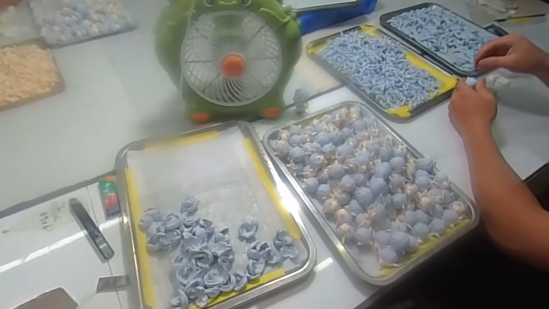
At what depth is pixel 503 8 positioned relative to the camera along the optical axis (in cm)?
104.9

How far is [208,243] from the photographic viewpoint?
0.458 meters

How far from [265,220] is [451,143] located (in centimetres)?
42.1

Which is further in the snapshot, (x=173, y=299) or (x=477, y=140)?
(x=477, y=140)

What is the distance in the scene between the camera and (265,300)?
1.414 feet

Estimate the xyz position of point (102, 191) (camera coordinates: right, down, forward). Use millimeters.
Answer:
(-297, 64, 525)

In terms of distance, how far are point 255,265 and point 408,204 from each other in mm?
272

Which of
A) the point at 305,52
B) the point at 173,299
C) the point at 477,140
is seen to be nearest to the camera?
the point at 173,299

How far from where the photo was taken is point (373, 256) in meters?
0.470

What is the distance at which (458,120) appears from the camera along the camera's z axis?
2.113 ft

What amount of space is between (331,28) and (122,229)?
77.1cm

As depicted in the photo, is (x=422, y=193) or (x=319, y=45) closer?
(x=422, y=193)

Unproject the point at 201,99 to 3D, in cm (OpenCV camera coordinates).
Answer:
(-14.5, -11.0, 60.9)

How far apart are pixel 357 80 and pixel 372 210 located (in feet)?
1.230

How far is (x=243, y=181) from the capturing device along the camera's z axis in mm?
557

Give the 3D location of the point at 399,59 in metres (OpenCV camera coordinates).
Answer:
(0.332, -0.254, 0.804)

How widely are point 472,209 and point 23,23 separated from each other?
3.979 ft

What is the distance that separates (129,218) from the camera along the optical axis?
49.2 cm

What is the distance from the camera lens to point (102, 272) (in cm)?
44.4

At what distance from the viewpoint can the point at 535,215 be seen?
435mm

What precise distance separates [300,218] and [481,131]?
15.69 inches

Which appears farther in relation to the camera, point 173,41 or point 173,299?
point 173,41

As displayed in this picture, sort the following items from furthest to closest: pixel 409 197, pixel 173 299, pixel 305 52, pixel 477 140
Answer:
pixel 305 52 > pixel 477 140 > pixel 409 197 > pixel 173 299
